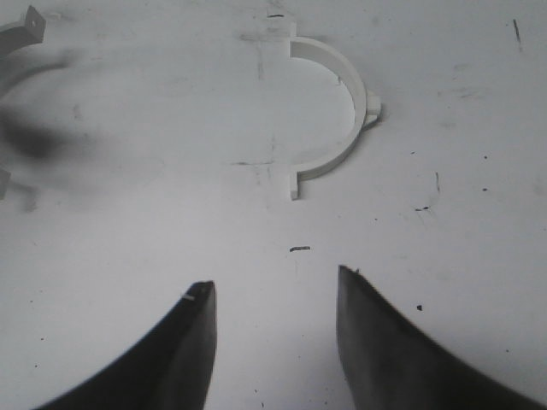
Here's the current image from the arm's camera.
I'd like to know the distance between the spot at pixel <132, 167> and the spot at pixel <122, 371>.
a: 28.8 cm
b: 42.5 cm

a

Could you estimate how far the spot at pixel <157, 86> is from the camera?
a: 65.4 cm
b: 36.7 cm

b

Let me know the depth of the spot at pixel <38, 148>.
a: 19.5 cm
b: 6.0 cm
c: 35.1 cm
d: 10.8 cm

c

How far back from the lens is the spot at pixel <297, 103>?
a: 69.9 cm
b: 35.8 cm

b

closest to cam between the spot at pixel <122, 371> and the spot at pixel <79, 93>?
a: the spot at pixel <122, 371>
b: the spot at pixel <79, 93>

a

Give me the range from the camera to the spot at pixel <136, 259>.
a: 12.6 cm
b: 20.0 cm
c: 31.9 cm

c

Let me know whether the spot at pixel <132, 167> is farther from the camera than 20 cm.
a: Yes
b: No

a

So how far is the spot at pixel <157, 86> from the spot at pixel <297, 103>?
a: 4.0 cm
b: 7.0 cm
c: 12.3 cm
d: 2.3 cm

c

